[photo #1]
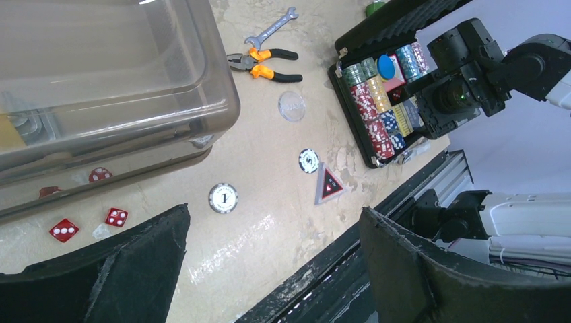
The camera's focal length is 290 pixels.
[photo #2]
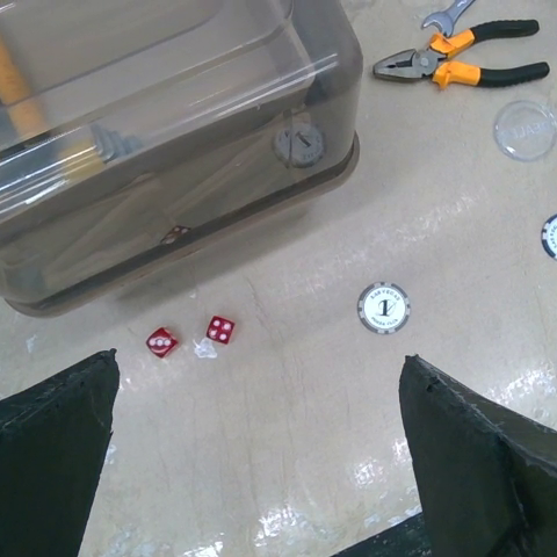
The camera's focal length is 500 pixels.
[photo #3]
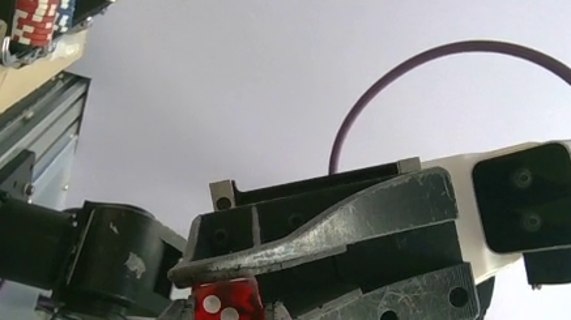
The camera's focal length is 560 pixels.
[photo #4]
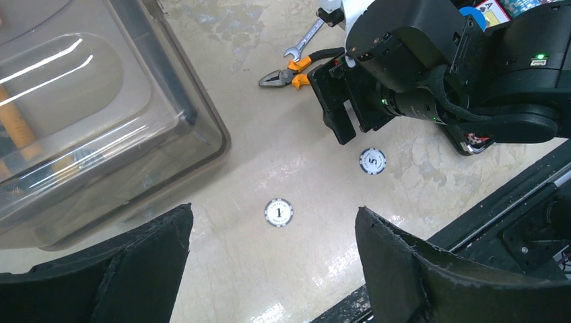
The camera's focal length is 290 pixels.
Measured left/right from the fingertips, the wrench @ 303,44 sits 30mm to the right.
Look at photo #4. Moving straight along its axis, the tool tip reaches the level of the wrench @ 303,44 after 354mm.
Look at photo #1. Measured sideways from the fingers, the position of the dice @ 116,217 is 174mm to the left.
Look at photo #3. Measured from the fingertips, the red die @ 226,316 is 3mm away.
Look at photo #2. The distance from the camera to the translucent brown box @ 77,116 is 184mm.
